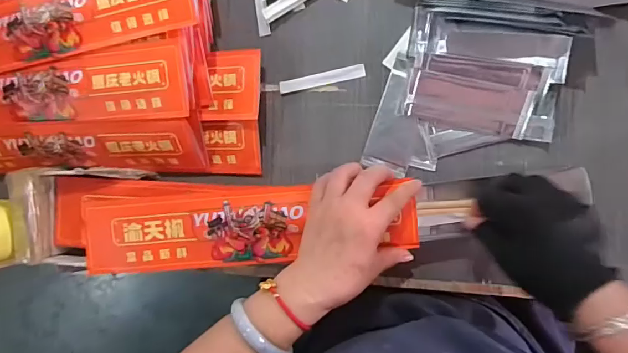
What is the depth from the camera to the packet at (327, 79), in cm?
46.7
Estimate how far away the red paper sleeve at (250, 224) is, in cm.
43.8
